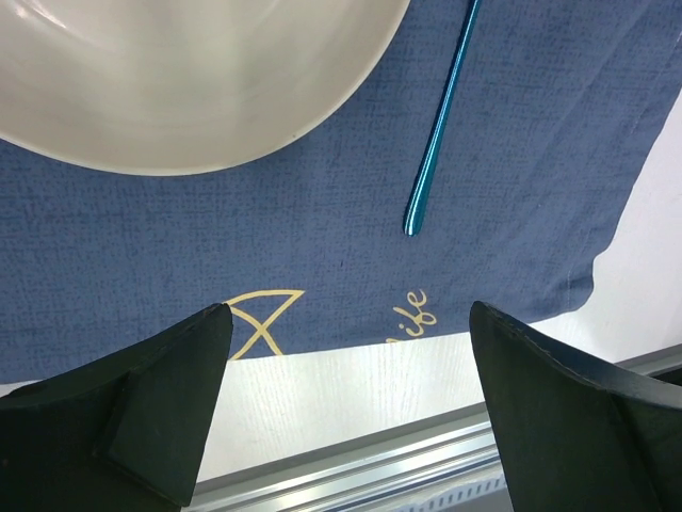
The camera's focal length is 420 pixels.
please estimate depth for the spot at x=76, y=456
Use cm. Answer in a sentence.
The range from the camera to the spot at x=76, y=456 is 6.6 centimetres.
Is the dinner table @ x=352, y=389 further away from the camera than the thin teal handle @ x=439, y=129?
yes
the depth at the pale plate @ x=182, y=74? Use cm. Answer in a sentence.
The photo places the pale plate @ x=182, y=74 at a depth of 16.6 centimetres.
Distance from the dinner table @ x=352, y=389 to the thin teal handle @ x=439, y=129? Use cm. Answer in a sentence.
The thin teal handle @ x=439, y=129 and the dinner table @ x=352, y=389 sit about 19.2 centimetres from each other.
